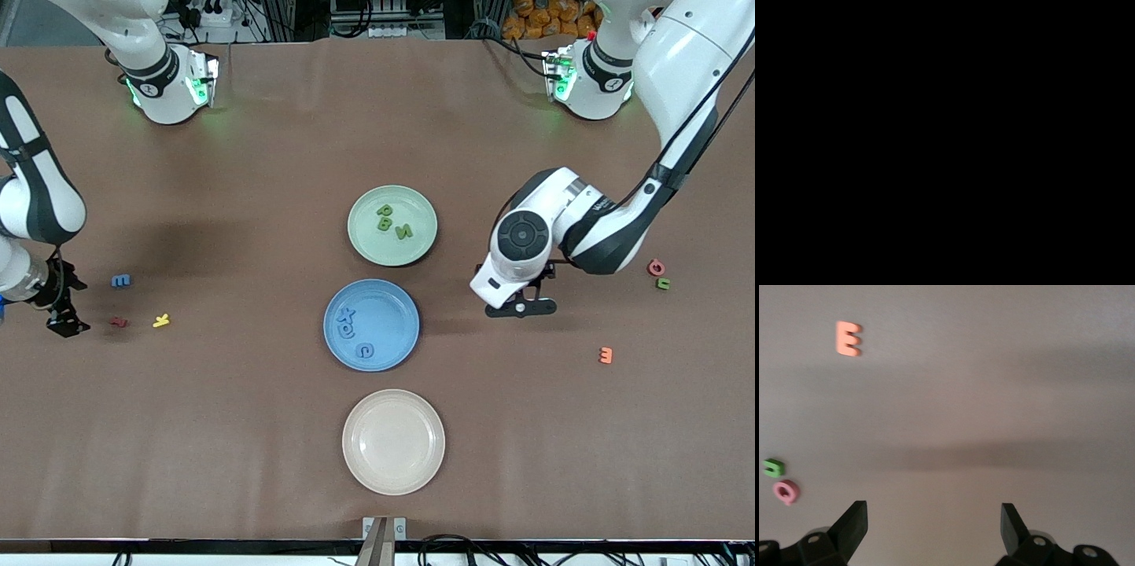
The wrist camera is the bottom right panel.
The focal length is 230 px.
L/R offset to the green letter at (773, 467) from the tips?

Left: 22.8 centimetres.

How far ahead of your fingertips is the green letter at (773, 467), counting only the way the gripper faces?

Around 14.1 centimetres.

